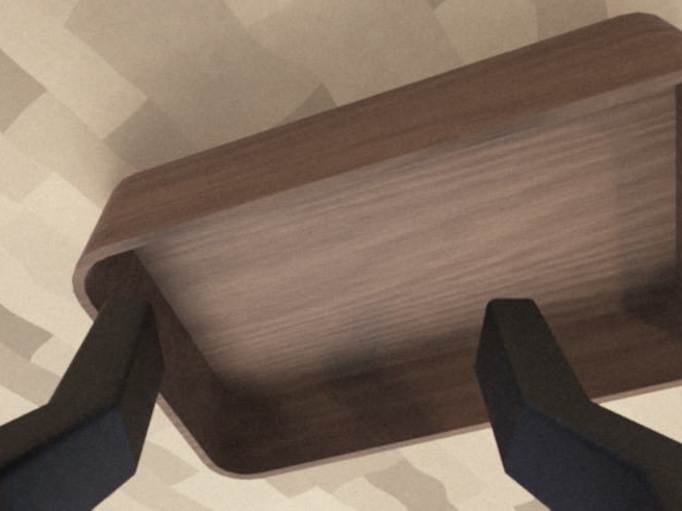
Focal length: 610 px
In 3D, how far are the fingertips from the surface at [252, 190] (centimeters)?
3.2
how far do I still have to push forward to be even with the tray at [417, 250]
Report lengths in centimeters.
4.7
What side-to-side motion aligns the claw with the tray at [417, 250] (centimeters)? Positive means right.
2.5
